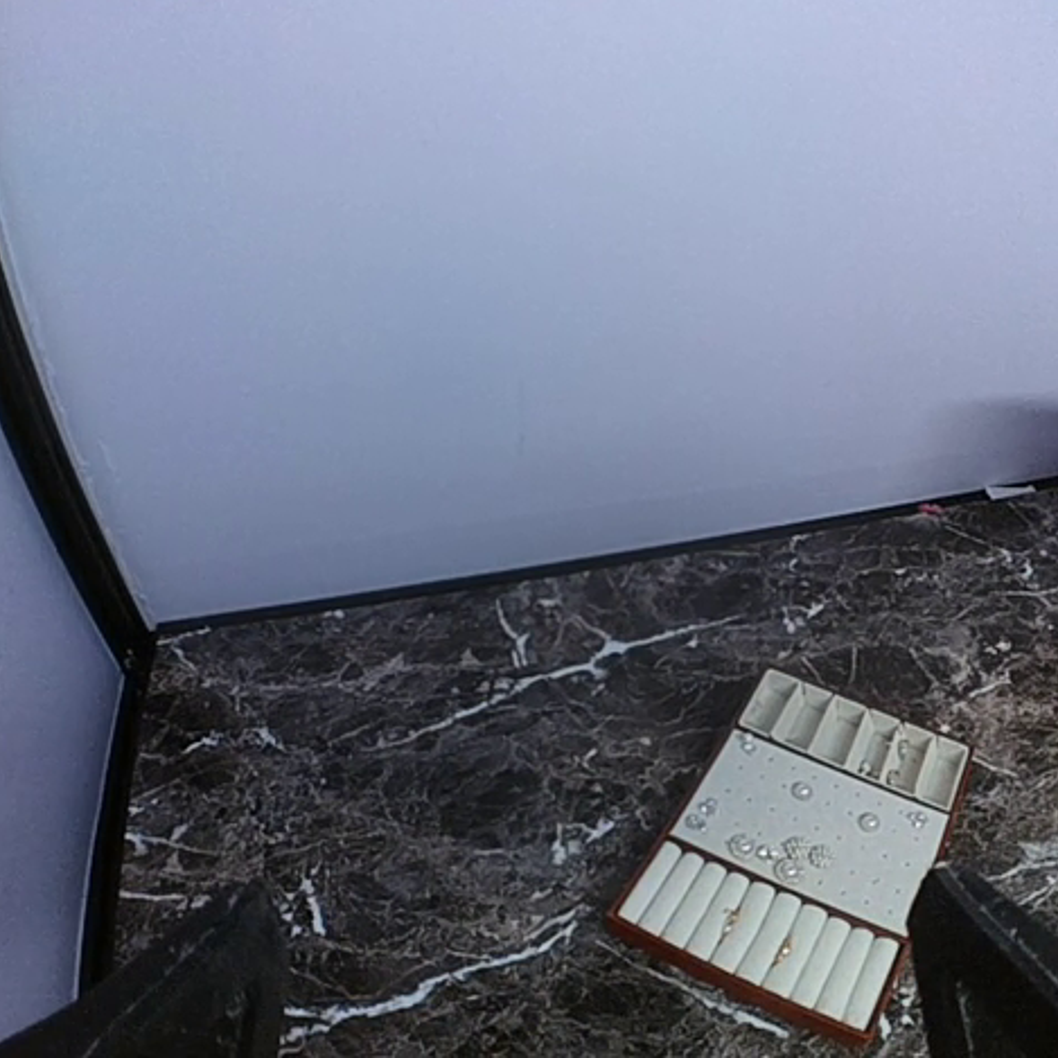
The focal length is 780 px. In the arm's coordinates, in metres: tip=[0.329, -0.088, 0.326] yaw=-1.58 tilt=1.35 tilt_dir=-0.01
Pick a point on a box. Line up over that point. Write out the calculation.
Box: at (774, 889)
Spot straight below the gripper: below the image
Offset right in the image ≈ 0.102 m
Offset up in the image ≈ 0.143 m
Image right, in the arm's axes = (cos(yaw), sin(yaw)) = (cos(-1.58), sin(-1.58)) = (-0.009, -1.000)
Image up, in the arm's axes = (-sin(yaw), cos(yaw)) = (1.000, -0.009)
Move = offset right · image right + offset up · image up = 0.102 · (-0.009, -1.000) + 0.143 · (1.000, -0.009) = (0.142, -0.103) m
Target = tip + move = (0.329, -0.088) + (0.142, -0.103) = (0.471, -0.191) m
Length of the move = √(0.142² + (-0.103)²) = 0.175 m
Lined up already (within 0.02 m)? 0.175 ≥ 0.02, so no
